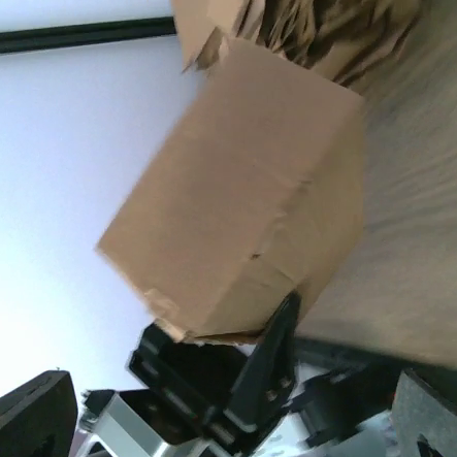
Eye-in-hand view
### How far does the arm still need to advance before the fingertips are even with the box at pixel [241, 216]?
The box at pixel [241, 216]: 2 inches.

